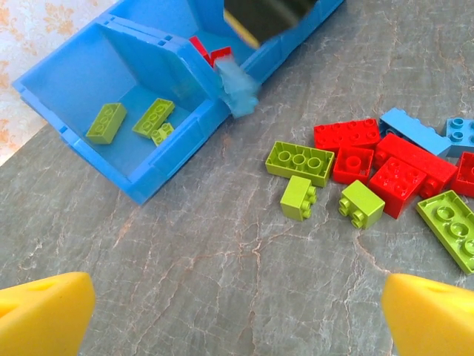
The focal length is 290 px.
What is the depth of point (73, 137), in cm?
27.9
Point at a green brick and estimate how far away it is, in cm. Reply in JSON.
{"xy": [446, 214], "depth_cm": 24.6}
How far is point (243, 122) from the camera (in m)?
0.38
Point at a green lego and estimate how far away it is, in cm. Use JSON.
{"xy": [359, 203], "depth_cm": 24.8}
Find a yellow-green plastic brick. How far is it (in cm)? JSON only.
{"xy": [161, 107], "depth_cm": 42.2}
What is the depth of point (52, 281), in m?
0.08
